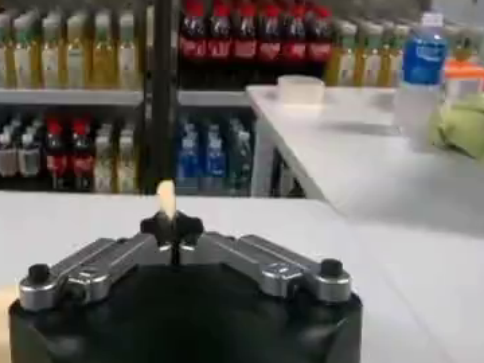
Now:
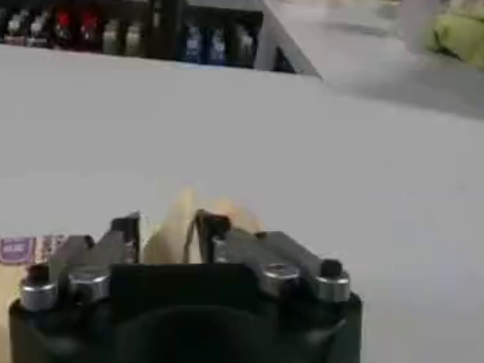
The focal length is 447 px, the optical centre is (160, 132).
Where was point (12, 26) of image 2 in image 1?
[3, 139]
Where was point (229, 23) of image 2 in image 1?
[224, 116]
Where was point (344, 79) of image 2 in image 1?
[351, 199]
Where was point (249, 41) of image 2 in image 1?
[246, 135]
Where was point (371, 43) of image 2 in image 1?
[373, 145]
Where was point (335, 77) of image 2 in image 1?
[340, 196]
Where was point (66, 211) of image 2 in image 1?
out of view
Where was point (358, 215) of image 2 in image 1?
out of view
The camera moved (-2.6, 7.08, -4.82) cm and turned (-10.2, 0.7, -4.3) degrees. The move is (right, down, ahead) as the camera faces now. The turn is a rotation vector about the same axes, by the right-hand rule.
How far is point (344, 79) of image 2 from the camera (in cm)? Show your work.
Same point in image 1: (351, 199)
Lens distortion: small
With the camera's turn undone = (351, 199) rotated by (10.2, -0.7, 4.3) degrees = (340, 132)
Disparity in y = 132 - 79 = 53 px
Pixels from centre = 132 - 132 = 0 px
Depth = (focal length * move down - pixels from centre * move ahead) / disparity = (447 * 7.08 - 0 * (-4.82)) / 53 = (3164.76 - 0) / 53 = 3164.76 / 53 = 59.7 cm
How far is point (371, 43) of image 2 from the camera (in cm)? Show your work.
Same point in image 1: (373, 145)
Lens distortion: small
With the camera's turn undone = (373, 145) rotated by (10.2, -0.7, 4.3) degrees = (369, 81)
Disparity in y = 81 - 43 = 38 px
Pixels from centre = 81 - 132 = -51 px
Depth = (focal length * move down - pixels from centre * move ahead) / disparity = (447 * 7.08 - (-51) * (-4.82)) / 38 = (3164.76 - 245.82) / 38 = 2918.94 / 38 = 76.8 cm
